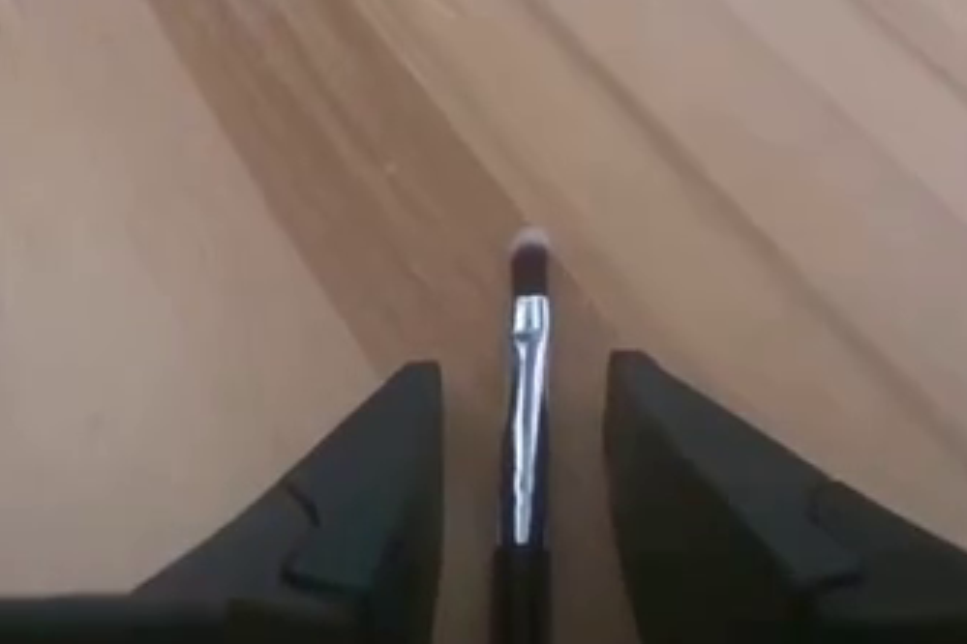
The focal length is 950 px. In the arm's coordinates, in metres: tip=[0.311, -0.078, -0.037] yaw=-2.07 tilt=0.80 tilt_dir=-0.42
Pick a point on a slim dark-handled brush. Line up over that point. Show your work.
Slim dark-handled brush: pixel (527, 343)
Where the gripper would land: (533, 404)
Error right in the image ≈ 0.000 m
Error up in the image ≈ -0.001 m
Image right, in the arm's axes = (cos(yaw), sin(yaw)) = (cos(-2.07), sin(-2.07)) = (-0.479, -0.878)
Image up, in the arm's axes = (-sin(yaw), cos(yaw)) = (0.878, -0.479)
Move = error right × image right + error up × image up = 0.000 × (-0.479, -0.878) + (-0.001) × (0.878, -0.479) = (-0.001, 0.000) m
Goal = tip + move = (0.311, -0.078) + (-0.001, 0.000) = (0.310, -0.078) m
Distance to move = √((-0.001)² + 0.000²) = 0.001 m
Lined up to begin with (within 0.02 m)? 0.001 < 0.02, so yes
